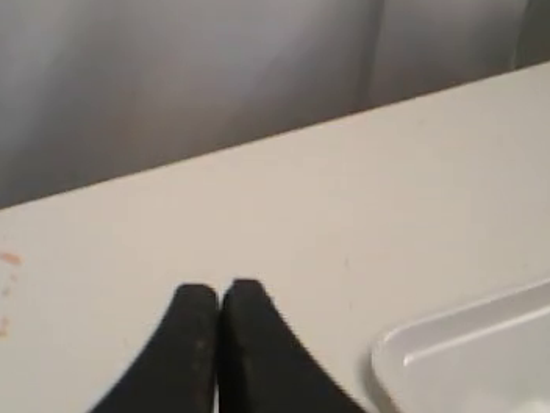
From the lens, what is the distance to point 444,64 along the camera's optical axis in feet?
2.487

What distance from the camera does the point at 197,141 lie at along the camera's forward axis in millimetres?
729

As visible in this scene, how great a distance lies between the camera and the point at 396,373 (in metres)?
0.421

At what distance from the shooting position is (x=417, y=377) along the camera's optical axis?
426 millimetres

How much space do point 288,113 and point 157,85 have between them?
14.5 centimetres

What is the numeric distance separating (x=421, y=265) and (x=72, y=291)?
0.220 meters

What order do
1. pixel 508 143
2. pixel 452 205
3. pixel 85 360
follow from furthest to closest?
1. pixel 508 143
2. pixel 452 205
3. pixel 85 360

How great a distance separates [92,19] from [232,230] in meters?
0.226

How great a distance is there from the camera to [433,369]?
0.431 metres

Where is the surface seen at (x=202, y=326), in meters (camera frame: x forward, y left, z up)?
(0.109, 0.010, -0.017)

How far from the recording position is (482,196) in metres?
0.547

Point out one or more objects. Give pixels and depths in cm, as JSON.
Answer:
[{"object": "tray", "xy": [419, 348], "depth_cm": 44.1}]

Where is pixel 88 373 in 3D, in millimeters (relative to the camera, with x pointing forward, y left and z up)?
(430, 104, -93)

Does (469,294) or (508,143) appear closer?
(469,294)

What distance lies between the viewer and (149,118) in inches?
27.18

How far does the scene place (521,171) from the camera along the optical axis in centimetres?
56.9

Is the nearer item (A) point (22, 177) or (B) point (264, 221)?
(B) point (264, 221)

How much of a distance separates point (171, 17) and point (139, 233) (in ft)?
0.708
